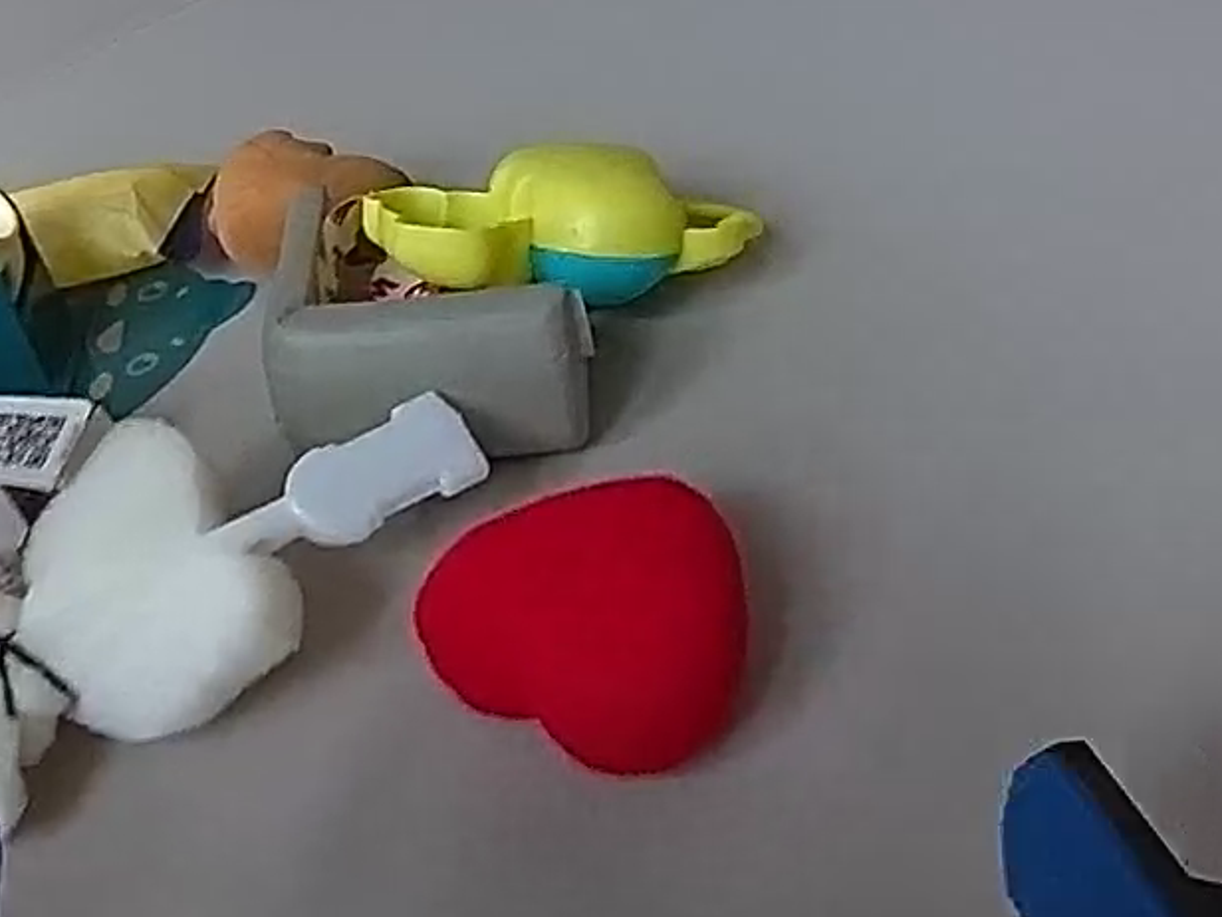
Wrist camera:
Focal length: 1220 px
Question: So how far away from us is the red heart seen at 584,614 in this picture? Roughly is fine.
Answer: 16 cm

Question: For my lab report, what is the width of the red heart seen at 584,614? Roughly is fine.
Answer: 5 cm

